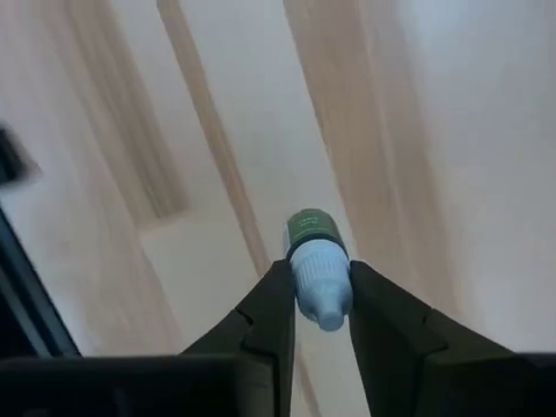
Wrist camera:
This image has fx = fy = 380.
Find the distance between pixel column 321, row 238 and the camera. [cm] Roughly is fine. Digits only. 11
Nearer to camera: pixel column 257, row 292, or pixel column 58, row 275? pixel column 257, row 292
Give the depth of pixel column 402, row 352 relative to the camera. [cm] Roughly is fine. Digits only. 7
What's the z-distance of pixel column 505, row 292 from the camera in cm? Roughly is fine. Digits only. 16
What depth would a depth sensor at the camera report for pixel column 253, row 236 in cm? Roughly is fine. Digits only. 16
Give me the range from the camera to pixel column 239, row 110. [cm] Roughly is fine. Digits only. 15
